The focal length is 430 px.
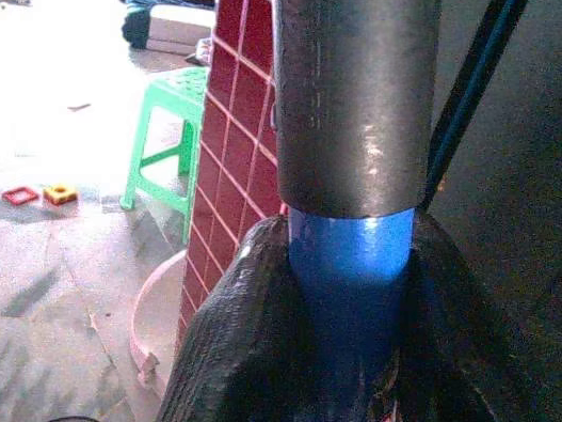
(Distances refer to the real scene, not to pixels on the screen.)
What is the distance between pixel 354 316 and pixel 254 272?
1.7 centimetres

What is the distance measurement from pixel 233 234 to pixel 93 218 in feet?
3.32

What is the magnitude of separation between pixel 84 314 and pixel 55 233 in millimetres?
297

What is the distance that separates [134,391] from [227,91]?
0.75m

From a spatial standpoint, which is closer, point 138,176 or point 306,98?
point 306,98

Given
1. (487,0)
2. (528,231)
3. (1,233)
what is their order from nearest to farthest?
(487,0) < (528,231) < (1,233)

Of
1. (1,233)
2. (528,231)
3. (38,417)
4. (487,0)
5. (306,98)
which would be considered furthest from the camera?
(1,233)

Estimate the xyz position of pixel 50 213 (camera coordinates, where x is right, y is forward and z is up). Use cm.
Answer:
(-64.1, 123.0, -0.6)

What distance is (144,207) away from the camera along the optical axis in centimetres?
133.1

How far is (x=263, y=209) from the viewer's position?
317 millimetres

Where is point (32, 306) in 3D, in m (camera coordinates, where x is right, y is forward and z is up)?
(-0.546, 0.976, -0.209)

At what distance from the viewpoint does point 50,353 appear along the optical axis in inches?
35.38

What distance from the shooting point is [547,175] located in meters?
0.33

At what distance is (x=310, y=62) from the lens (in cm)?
5.9

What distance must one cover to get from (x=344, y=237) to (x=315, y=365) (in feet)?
0.08

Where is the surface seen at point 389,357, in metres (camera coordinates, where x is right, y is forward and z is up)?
(0.019, 0.074, -0.025)

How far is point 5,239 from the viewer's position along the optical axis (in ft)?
3.66

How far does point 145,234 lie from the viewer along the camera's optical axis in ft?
4.05

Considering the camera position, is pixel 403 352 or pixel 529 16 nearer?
pixel 403 352

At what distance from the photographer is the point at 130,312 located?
1.01 metres

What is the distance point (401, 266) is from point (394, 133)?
0.072 ft

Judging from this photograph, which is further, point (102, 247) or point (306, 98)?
point (102, 247)

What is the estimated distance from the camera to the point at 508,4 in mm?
272
